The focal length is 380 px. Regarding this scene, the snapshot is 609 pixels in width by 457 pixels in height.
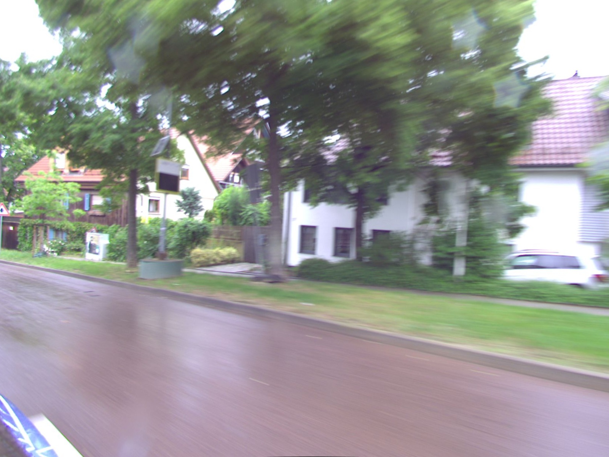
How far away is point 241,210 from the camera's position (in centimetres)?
2208

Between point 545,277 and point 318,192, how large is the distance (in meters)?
8.66

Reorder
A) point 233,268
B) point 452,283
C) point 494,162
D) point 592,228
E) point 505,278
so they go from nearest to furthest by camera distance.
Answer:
point 494,162
point 452,283
point 505,278
point 592,228
point 233,268

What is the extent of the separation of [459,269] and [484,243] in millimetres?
1079

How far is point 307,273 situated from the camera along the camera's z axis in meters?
13.9

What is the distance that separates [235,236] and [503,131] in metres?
16.0

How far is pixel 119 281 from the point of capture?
1072 cm

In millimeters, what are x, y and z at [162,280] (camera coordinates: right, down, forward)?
(-3724, 1320, 10100)

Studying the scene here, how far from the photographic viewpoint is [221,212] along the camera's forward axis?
960 inches

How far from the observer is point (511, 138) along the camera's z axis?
8990mm

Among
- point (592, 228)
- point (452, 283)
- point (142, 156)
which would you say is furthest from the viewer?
point (592, 228)

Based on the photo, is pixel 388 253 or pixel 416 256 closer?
pixel 388 253

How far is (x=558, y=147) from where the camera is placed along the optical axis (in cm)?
1455

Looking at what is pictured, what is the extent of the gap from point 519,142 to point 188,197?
2112 centimetres

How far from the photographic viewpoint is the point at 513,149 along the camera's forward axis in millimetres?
10116

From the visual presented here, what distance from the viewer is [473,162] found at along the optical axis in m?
13.7

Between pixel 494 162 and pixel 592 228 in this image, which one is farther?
pixel 592 228

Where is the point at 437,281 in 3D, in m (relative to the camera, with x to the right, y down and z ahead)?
(3.90, 1.51, 11.05)

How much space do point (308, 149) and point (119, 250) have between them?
1506 centimetres

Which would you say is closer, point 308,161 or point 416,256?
point 308,161

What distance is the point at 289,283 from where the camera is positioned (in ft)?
29.1

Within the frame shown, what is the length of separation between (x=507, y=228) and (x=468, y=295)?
3.03 meters

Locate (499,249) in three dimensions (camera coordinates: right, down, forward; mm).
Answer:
(5434, 560, 10414)
